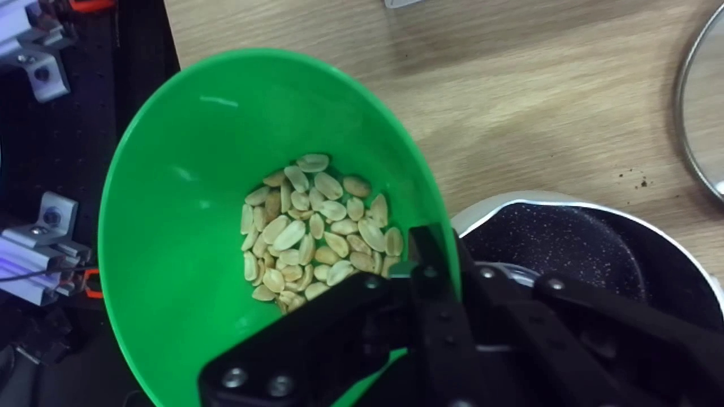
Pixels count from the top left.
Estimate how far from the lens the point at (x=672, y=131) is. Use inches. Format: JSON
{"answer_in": 11.1}
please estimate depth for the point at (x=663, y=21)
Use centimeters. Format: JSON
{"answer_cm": 27.7}
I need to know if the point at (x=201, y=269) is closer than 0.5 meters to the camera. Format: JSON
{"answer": true}
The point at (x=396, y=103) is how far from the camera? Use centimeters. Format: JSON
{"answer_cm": 31.4}
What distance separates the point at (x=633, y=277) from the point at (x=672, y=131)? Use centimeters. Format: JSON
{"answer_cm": 10.3}
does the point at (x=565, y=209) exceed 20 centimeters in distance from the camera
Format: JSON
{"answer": true}
